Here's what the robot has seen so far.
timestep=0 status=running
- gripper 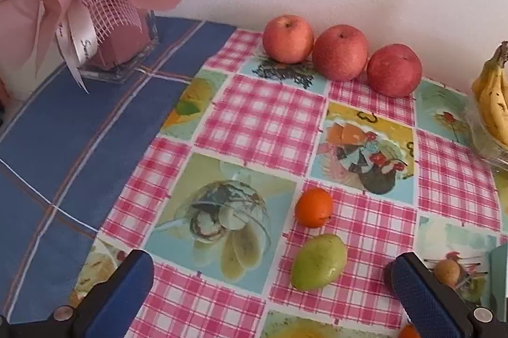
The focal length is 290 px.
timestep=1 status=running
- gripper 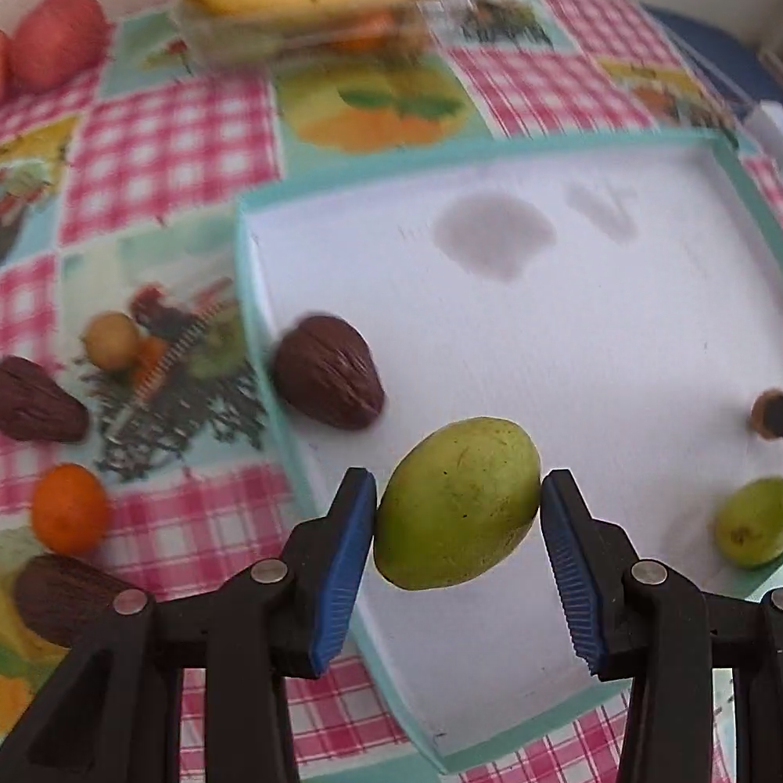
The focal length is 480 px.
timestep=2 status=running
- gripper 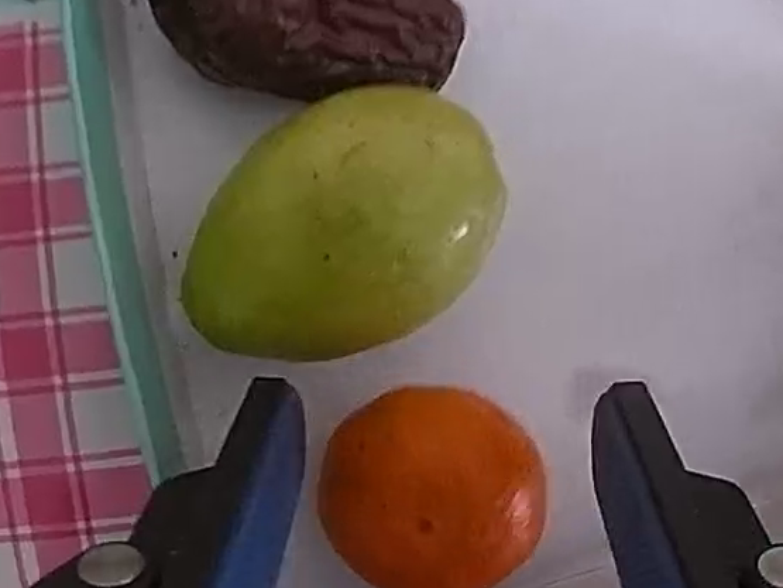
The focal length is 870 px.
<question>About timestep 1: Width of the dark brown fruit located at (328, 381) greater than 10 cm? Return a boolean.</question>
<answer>False</answer>
